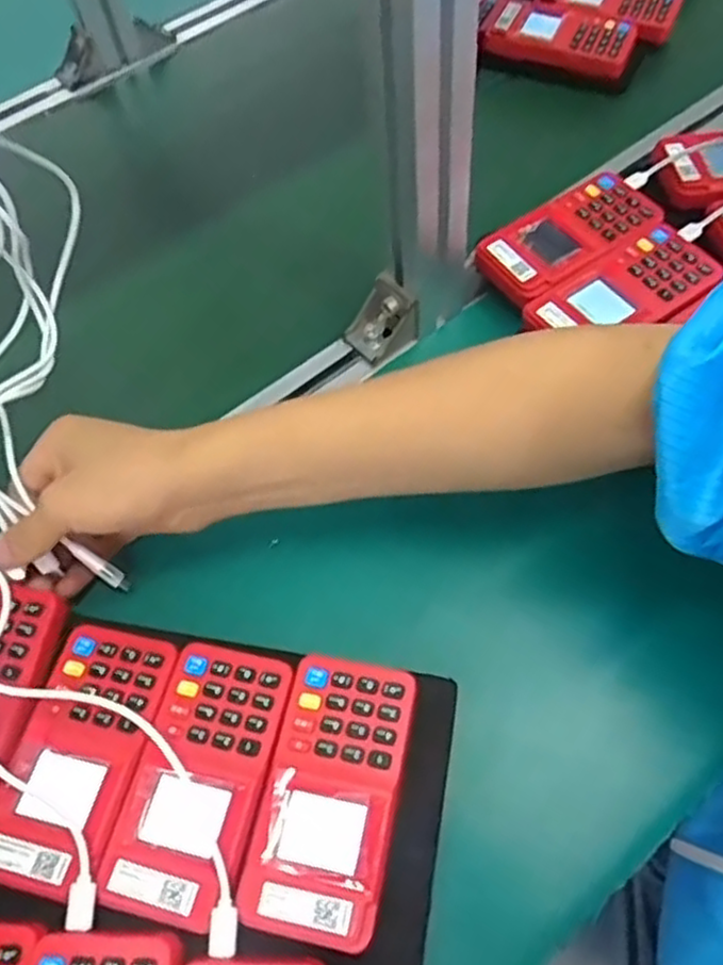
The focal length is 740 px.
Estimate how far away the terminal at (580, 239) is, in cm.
50.7
